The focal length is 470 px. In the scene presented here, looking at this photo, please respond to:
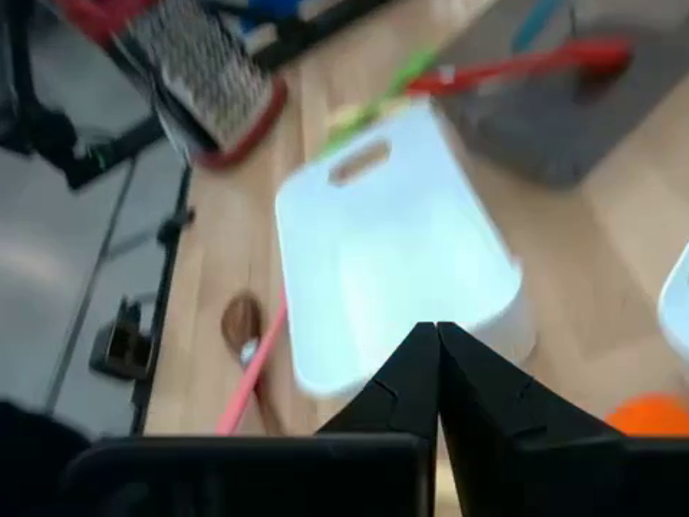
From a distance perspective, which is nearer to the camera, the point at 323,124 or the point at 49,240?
the point at 323,124

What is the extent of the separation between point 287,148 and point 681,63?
405mm

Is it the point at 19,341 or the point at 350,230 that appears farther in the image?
the point at 19,341

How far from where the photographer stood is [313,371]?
0.276m

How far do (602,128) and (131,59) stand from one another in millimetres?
484

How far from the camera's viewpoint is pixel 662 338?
24.7 cm

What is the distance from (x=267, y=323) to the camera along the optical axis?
42.3 centimetres

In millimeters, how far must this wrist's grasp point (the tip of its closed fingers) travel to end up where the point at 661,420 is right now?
171

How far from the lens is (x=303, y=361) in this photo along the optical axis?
276 millimetres

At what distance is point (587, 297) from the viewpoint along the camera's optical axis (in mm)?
282

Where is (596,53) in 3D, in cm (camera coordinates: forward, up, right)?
(35.2, 16.2, 19.9)

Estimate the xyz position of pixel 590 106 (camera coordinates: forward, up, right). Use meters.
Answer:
(0.336, 0.114, 0.186)

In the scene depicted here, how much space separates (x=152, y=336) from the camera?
49.1 cm

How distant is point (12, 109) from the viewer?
749 millimetres

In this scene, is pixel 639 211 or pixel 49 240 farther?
pixel 49 240

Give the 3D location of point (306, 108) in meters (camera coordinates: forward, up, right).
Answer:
(0.605, 0.192, -0.047)

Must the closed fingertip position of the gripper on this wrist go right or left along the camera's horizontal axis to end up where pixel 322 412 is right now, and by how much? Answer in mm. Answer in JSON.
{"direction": "left", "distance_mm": 37}

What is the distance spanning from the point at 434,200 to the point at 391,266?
0.221ft

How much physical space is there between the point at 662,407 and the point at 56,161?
0.902 m

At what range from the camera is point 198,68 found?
55.9 cm

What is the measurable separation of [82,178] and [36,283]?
7.771 feet

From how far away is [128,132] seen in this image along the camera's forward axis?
0.843m

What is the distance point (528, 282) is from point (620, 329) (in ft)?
0.218

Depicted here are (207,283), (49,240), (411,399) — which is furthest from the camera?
(49,240)

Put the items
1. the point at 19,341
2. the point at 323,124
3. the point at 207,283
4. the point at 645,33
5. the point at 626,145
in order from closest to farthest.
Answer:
the point at 626,145 < the point at 645,33 < the point at 207,283 < the point at 323,124 < the point at 19,341

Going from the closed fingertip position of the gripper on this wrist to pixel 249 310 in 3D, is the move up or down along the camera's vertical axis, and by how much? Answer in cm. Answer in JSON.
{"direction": "down", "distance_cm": 2.8}

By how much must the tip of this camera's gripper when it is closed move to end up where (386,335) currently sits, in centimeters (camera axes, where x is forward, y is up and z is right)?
(23.7, -3.7, 1.1)
